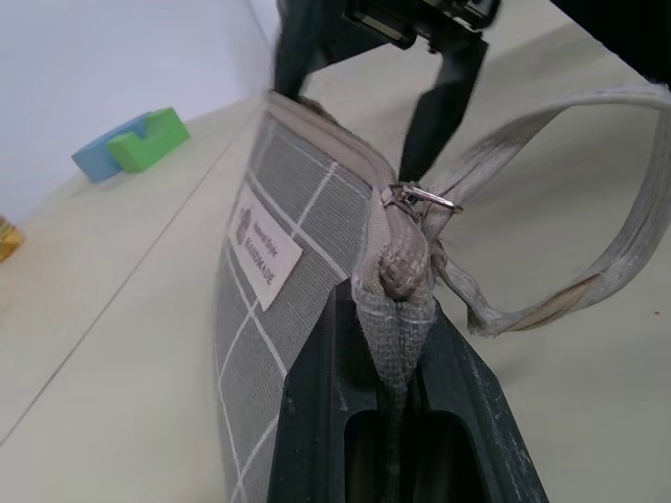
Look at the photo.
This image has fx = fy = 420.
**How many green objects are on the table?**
Just one

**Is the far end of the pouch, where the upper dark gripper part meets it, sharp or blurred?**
It looks blurred there.

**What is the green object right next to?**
The green object is right next to a blue object.

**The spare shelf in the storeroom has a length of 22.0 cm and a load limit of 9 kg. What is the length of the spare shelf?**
The spare shelf is 22.0 cm long.

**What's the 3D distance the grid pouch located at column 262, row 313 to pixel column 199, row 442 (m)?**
Somewhere around 0.07 metres.

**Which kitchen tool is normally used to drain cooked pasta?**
A colander

